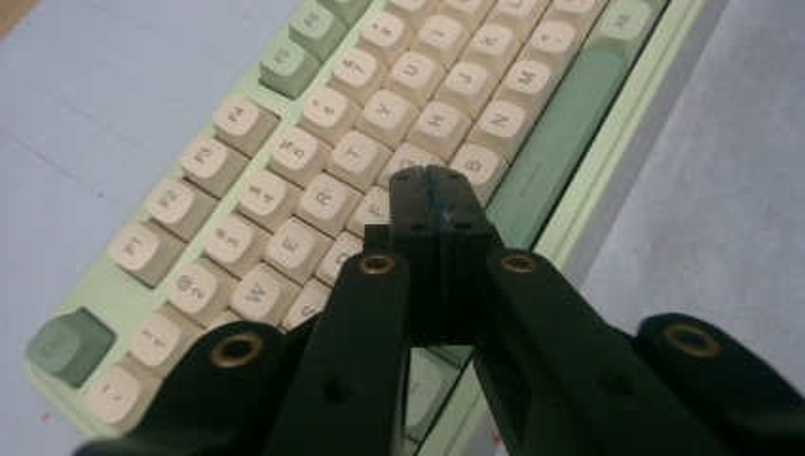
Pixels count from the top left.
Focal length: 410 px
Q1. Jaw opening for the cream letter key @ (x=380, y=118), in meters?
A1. 0.018 m

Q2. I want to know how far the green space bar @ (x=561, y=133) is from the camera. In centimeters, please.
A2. 13.4 cm

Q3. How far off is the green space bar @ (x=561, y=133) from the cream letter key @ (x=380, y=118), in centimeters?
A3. 6.1 cm

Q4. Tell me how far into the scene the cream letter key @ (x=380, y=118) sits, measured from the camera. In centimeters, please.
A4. 14.4 cm

